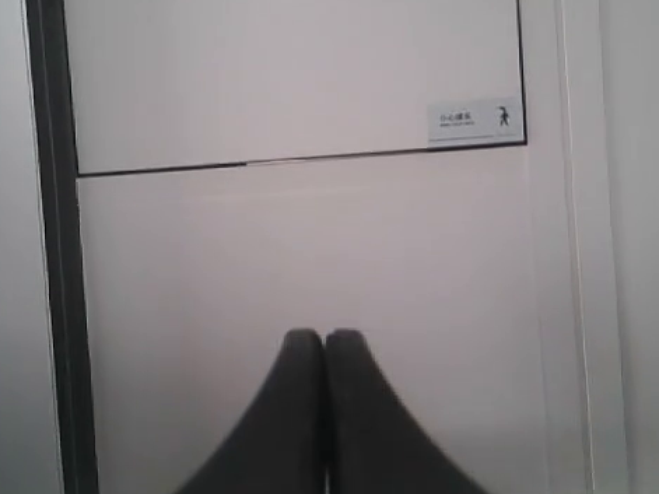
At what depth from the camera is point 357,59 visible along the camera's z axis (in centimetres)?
108.7

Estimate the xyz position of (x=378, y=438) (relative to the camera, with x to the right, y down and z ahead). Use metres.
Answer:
(0.006, 0.022, 0.084)

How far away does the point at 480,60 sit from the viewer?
107.9 centimetres

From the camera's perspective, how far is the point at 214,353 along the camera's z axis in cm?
115.3

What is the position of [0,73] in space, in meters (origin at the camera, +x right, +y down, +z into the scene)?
(-0.522, -0.276, 1.073)

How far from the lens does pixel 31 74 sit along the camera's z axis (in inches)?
42.16

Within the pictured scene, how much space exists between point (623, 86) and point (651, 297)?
332 millimetres

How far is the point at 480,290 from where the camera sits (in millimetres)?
1123

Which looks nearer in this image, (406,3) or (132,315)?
(406,3)

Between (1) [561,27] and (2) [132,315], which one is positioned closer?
(1) [561,27]

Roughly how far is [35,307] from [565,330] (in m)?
0.844

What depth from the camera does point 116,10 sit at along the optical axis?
1.097 metres

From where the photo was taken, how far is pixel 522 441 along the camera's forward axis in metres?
1.146

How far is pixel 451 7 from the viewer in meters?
1.072

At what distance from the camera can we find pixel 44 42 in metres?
1.074

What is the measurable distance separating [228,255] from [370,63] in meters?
0.388

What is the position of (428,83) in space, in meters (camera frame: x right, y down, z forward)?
(0.159, -0.261, 1.087)

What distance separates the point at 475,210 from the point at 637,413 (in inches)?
16.02

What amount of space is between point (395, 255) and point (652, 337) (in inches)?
16.48

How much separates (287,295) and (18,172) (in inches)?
18.60
